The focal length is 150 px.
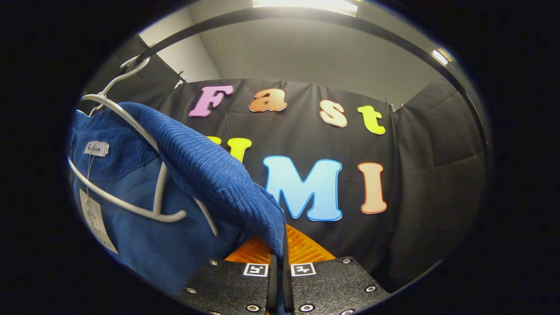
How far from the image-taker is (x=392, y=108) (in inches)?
33.64

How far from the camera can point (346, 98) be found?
2.858ft

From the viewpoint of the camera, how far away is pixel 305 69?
5.639 feet

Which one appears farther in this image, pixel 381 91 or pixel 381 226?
pixel 381 91

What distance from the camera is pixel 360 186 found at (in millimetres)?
586

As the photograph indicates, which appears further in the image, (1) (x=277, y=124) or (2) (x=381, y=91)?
(2) (x=381, y=91)

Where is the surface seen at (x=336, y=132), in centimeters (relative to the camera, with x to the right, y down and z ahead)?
(30.3, -15.1, 71.1)

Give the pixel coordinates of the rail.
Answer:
[305, 15]

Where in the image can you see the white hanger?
(128, 206)

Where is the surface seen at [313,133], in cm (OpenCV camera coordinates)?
(16.8, -13.7, 70.0)

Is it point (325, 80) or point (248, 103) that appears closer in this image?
point (248, 103)

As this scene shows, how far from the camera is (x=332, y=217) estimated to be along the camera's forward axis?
0.526m

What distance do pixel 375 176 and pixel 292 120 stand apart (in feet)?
1.811

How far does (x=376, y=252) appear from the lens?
460 mm

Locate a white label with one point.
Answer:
(96, 148)

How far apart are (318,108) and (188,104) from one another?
0.877 m

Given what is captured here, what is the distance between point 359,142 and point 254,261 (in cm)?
78.7

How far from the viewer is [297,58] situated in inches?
59.81

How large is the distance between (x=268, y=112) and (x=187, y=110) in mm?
571

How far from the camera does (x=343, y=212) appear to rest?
1.761 feet
